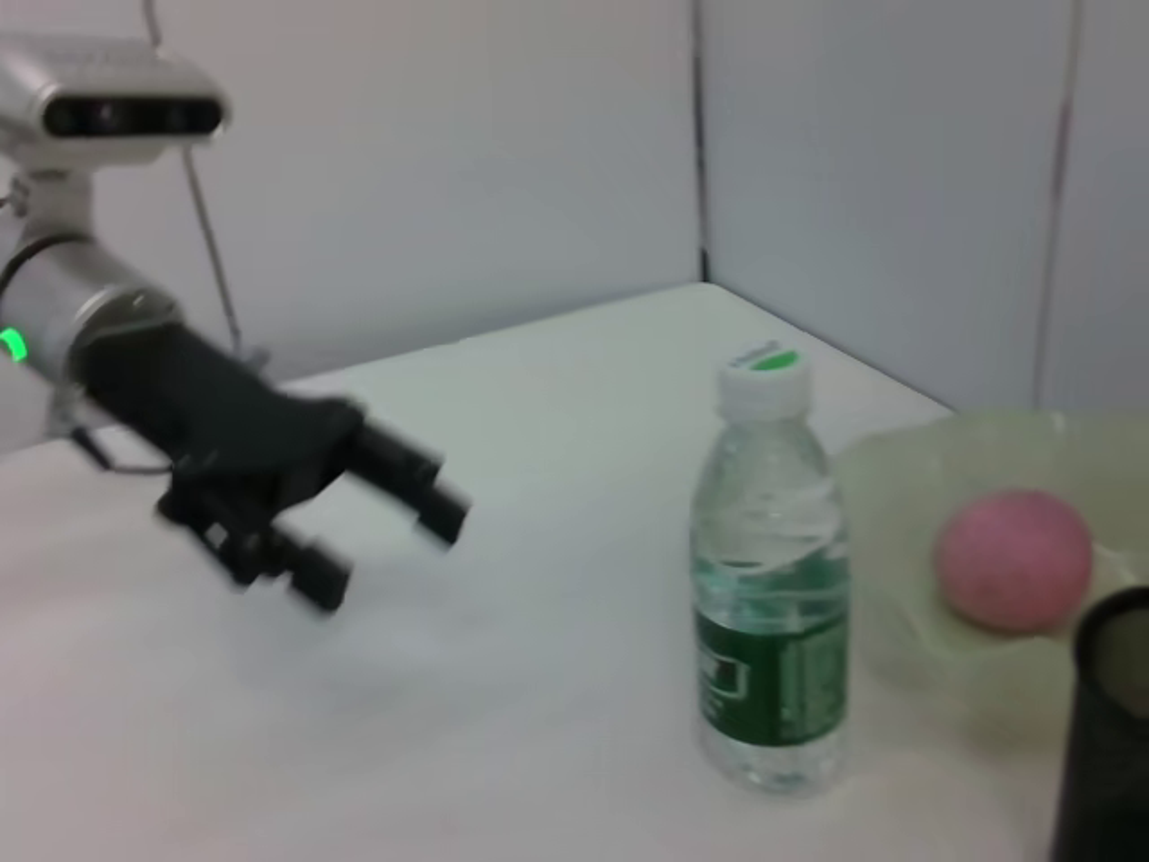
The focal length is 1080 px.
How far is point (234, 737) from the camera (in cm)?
49.9
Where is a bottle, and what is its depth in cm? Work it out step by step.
Pixel: (769, 575)
Endpoints: (690, 568), (848, 568)
Span in the image = 848 - 690 = 158 px
Real span ≈ 5.7 cm
Depth = focal length * real span / span in the image = 1080 * 5.7 / 158 = 39.0 cm
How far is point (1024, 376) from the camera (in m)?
0.636
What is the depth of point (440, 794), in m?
0.453
